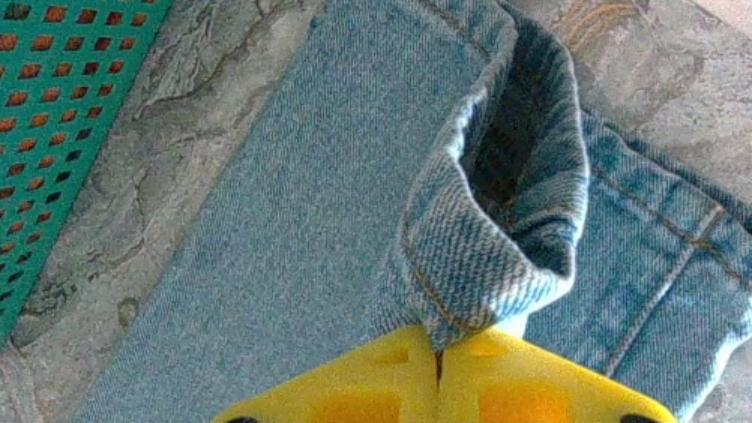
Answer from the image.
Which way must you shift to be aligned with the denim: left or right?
Right.
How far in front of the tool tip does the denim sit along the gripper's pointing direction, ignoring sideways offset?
6.9 cm.
